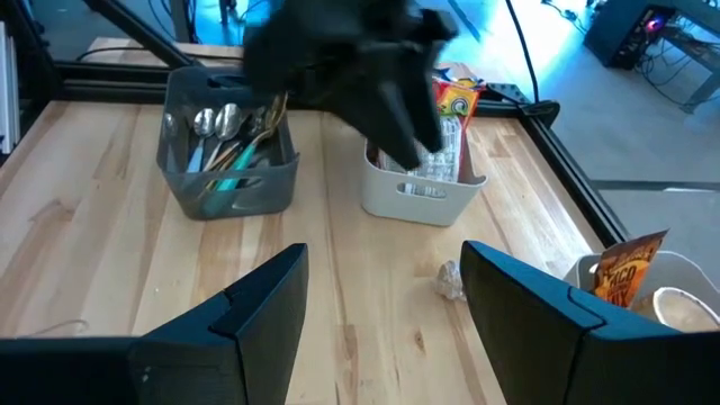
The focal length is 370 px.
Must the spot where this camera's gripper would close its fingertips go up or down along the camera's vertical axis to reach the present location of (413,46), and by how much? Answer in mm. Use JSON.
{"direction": "up", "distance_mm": 126}

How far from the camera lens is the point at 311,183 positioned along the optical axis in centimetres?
46.8

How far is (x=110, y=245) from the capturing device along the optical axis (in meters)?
0.369

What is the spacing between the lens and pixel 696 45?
8.681 feet

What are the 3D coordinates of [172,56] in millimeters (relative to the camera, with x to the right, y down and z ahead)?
(-244, -189, 478)

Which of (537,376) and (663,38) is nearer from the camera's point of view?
(537,376)

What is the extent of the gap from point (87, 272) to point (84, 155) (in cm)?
17.4

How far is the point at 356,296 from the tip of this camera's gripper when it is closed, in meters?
0.275

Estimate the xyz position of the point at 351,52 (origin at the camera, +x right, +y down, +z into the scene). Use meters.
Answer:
(-0.003, -0.079, 0.195)

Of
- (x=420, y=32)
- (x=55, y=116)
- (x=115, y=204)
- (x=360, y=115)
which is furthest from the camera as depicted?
(x=55, y=116)

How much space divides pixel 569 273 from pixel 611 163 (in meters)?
2.130

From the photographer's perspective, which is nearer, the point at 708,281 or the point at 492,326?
the point at 492,326

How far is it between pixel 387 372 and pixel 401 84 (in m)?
0.247

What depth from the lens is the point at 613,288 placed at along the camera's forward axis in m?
0.335

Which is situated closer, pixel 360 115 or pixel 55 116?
pixel 360 115

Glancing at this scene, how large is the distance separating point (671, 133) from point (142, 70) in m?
3.009

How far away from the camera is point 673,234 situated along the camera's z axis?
1.741 metres

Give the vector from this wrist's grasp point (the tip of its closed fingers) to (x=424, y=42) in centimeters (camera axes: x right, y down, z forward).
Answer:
(3.9, -13.6, 16.2)

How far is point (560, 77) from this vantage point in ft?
8.868

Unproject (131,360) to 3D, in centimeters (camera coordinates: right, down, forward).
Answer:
(-2.2, 1.6, 3.6)

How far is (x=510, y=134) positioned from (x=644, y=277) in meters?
0.303

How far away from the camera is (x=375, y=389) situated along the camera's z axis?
12.43 inches

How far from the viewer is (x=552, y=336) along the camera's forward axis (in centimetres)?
7.0

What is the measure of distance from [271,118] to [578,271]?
0.401 meters

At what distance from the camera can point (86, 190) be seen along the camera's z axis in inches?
16.13

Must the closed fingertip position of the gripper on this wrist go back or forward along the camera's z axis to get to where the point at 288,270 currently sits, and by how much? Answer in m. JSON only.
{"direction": "back", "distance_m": 0.024}

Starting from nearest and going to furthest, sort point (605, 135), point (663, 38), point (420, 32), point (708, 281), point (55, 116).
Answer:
point (420, 32), point (708, 281), point (55, 116), point (605, 135), point (663, 38)
